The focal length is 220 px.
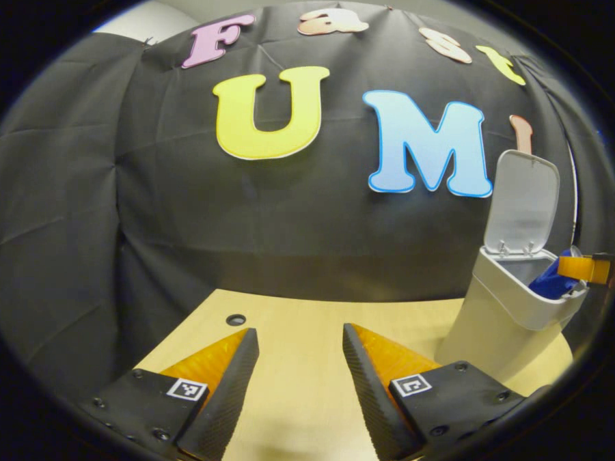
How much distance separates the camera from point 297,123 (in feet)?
1.648

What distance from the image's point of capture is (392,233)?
1.807 ft

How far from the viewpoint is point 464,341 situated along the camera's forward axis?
269 millimetres

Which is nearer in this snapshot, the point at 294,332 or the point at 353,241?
the point at 294,332

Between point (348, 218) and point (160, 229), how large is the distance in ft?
2.078

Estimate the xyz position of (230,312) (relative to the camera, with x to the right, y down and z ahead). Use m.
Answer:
(-0.217, 0.265, 0.554)

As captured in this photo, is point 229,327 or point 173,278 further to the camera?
point 173,278

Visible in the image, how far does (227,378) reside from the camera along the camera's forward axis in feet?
0.243

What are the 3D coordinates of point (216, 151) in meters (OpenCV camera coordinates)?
(-0.257, -0.258, 0.552)

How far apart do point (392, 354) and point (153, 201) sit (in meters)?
0.812

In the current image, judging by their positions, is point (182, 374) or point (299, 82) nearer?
point (182, 374)

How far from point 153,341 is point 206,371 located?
1.185 metres

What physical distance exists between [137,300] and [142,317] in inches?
4.32

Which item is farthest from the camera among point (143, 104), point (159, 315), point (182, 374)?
point (159, 315)

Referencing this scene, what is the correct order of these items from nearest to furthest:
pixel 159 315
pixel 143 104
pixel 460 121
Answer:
1. pixel 460 121
2. pixel 143 104
3. pixel 159 315

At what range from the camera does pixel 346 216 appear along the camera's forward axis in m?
0.557

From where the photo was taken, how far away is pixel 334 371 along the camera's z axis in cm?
36.1

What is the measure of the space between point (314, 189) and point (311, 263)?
0.232 m

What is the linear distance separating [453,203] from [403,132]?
0.251m

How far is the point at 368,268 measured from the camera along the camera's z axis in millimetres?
586

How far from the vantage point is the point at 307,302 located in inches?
24.73

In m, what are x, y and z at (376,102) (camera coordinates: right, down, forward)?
(0.186, -0.383, 0.462)

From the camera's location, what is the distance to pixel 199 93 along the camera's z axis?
0.506 m
